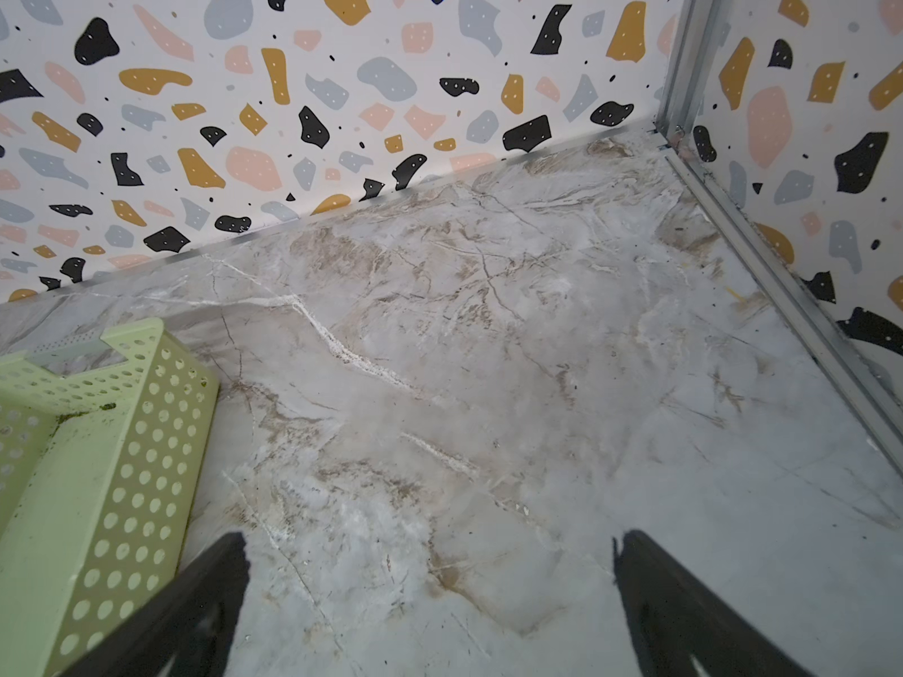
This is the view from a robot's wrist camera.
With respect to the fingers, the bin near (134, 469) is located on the left.
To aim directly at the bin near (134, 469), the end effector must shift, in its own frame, down.
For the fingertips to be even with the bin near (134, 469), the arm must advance 135mm.
